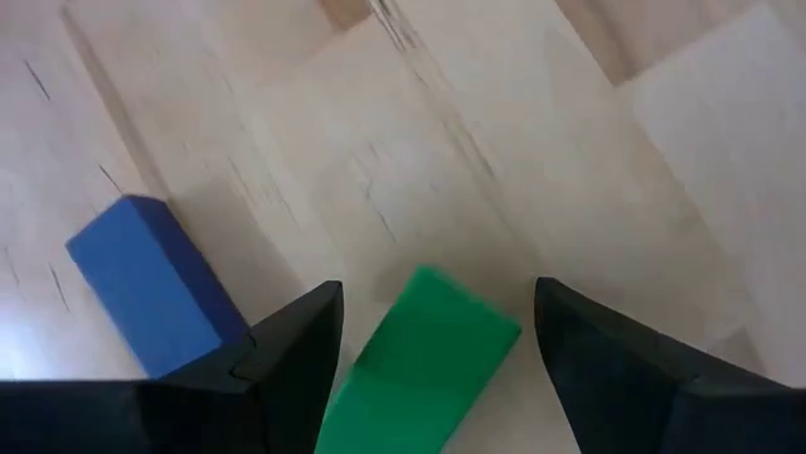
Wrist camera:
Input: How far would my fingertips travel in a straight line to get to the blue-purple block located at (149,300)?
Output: 77 mm
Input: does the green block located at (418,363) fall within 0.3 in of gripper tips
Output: no
